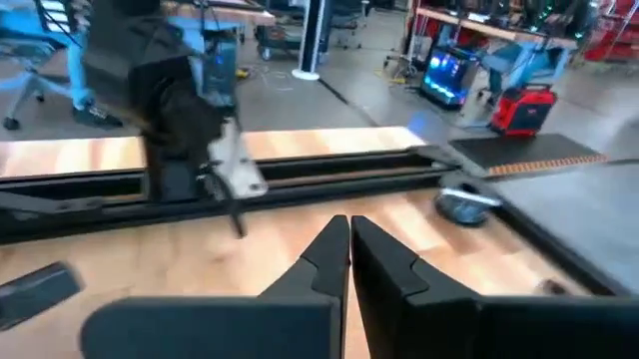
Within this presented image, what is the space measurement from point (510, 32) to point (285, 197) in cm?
225.0

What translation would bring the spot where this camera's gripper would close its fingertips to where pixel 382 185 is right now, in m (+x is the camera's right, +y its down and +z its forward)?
(0.075, -0.011, 0.316)

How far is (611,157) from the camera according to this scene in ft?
8.398

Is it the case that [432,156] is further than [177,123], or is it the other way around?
[432,156]

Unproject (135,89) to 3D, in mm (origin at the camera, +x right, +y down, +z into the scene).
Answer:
(-135, -67, 237)

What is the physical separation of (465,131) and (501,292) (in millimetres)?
2515

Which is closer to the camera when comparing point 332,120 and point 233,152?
point 233,152

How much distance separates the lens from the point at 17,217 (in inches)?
10.81

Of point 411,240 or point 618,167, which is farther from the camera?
point 618,167

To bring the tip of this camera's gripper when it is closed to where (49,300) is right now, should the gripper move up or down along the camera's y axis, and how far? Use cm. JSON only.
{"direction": "down", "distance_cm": 4.9}

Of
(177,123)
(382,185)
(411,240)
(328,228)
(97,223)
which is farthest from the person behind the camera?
(382,185)

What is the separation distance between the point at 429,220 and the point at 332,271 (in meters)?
0.351

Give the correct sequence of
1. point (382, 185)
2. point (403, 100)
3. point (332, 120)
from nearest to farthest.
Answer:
point (382, 185), point (332, 120), point (403, 100)

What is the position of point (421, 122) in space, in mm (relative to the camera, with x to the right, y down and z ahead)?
(837, -466, 2596)

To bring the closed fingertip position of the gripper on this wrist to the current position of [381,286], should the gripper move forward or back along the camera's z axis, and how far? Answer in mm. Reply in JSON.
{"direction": "back", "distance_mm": 39}

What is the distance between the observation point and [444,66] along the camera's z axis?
3074 mm

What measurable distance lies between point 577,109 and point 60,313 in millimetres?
4564

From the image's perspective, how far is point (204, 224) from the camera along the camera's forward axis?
0.335 meters

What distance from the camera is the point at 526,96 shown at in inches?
101.99

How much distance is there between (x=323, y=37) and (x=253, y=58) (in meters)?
0.776

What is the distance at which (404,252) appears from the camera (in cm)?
7.6

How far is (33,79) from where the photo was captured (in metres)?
1.898

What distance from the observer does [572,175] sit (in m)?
2.295

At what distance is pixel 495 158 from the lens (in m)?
2.332

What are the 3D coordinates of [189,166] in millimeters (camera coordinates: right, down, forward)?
(-122, -13, 306)

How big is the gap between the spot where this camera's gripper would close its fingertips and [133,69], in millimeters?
212

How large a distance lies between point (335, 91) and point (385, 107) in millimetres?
479
